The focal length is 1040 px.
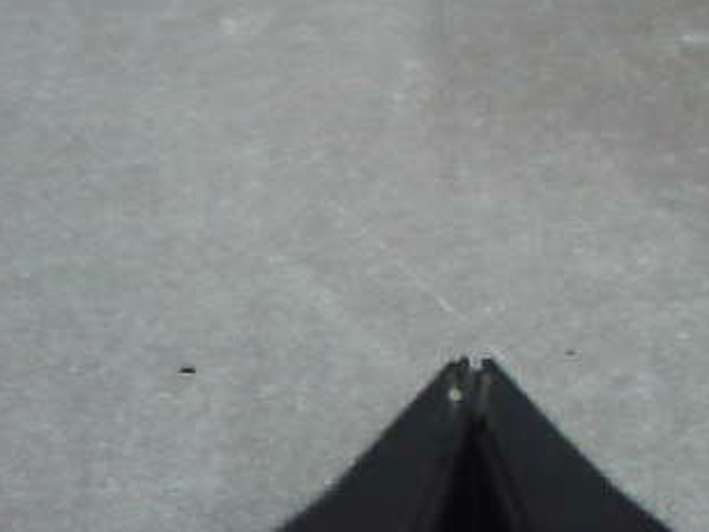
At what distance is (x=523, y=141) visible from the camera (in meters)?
0.353

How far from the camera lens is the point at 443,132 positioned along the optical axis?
0.360m

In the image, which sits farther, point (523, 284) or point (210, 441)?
point (523, 284)

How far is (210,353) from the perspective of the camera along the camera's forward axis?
0.932 feet

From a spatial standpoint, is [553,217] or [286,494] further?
[553,217]

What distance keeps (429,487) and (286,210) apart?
0.237m

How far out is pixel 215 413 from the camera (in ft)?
0.881

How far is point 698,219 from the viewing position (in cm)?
31.7

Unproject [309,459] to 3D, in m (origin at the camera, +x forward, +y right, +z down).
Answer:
(0.255, -0.010, 0.046)

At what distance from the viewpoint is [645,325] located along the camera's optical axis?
0.928ft

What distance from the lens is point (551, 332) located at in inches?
11.15

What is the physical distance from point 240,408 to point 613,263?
0.115 meters

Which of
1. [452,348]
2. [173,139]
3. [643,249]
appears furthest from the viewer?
[173,139]

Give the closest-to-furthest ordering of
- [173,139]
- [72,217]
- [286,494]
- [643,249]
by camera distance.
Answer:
[286,494] < [643,249] < [72,217] < [173,139]

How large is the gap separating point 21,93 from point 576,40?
0.210m

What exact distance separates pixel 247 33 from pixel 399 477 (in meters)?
0.343

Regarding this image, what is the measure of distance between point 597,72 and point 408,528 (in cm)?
32.4

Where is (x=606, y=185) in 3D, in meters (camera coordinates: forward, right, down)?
(0.333, 0.082, -0.026)

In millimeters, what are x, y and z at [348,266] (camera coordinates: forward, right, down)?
(308, -2, 0)

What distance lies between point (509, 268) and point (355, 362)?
5.7 centimetres

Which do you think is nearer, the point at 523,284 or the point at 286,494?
the point at 286,494

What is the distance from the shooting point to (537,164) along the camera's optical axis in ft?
1.122

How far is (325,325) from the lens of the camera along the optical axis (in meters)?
0.289
